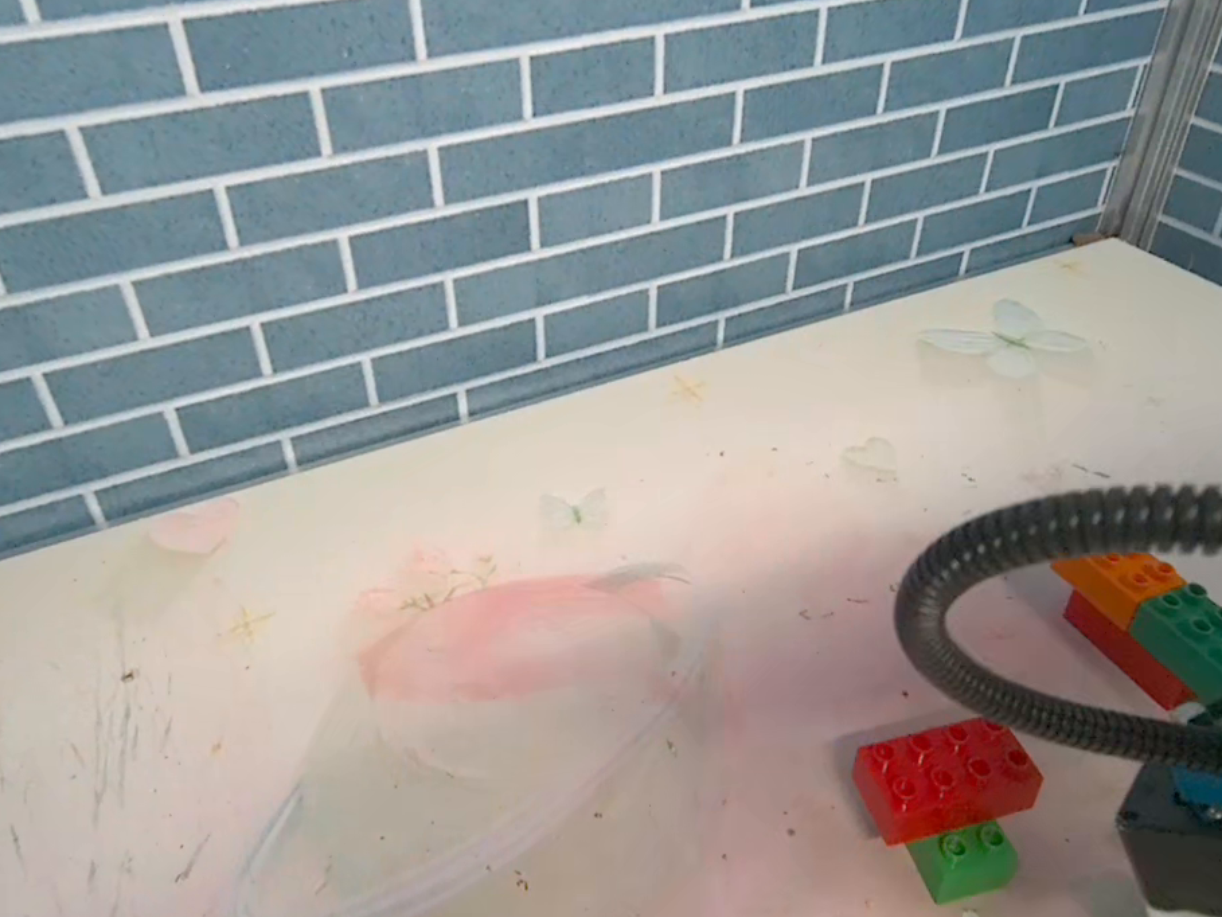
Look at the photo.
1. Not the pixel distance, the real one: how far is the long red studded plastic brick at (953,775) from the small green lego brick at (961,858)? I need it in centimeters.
Best guess: 2.8 cm.
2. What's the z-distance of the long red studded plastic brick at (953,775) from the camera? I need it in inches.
The depth is 13.9 in.
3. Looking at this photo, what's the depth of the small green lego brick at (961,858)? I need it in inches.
About 13.7 in from the camera.
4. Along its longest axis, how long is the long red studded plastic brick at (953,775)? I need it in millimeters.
It measures roughly 70 mm.
